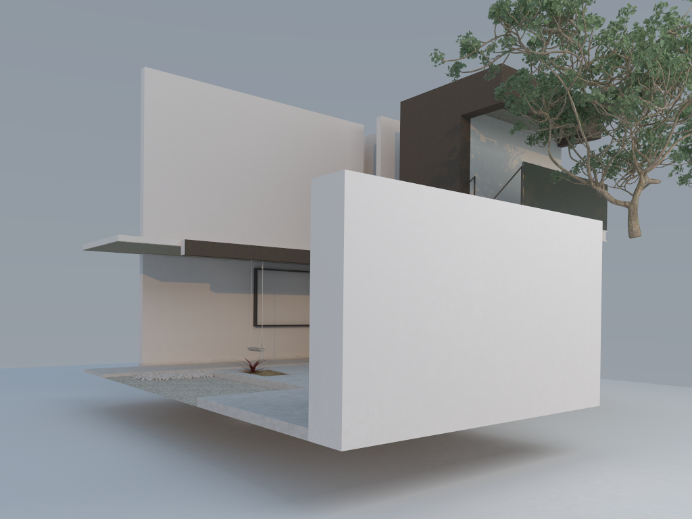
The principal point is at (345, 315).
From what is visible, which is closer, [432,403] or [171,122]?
[432,403]

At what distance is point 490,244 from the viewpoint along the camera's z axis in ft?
20.3

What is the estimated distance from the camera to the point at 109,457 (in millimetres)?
7283

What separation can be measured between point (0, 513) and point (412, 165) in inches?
405

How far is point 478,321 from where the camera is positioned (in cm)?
610

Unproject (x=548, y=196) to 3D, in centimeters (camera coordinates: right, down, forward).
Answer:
(404, -237, 1191)

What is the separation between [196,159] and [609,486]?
9.72 meters

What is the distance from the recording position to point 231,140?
501 inches

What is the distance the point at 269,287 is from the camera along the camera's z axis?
43.8 feet

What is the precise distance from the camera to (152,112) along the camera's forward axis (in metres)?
11.6

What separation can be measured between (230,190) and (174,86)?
2.30 metres

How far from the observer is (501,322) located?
6.33m

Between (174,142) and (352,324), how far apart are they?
8485mm

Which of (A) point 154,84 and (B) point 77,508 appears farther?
(A) point 154,84

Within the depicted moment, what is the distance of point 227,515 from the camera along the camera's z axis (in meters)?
5.26

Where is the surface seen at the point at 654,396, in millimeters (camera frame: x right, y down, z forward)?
(6826, 1780, 13202)

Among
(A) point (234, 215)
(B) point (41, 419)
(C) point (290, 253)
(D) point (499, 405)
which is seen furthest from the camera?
(A) point (234, 215)

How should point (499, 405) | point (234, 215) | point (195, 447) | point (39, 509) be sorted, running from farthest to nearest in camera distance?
point (234, 215) → point (195, 447) → point (499, 405) → point (39, 509)

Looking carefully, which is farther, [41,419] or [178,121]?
[178,121]

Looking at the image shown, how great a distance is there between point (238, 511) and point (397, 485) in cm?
173

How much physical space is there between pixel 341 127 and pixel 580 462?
10.2 m

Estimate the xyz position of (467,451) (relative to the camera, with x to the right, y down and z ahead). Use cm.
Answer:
(159, 177, 781)

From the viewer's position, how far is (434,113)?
12515 millimetres
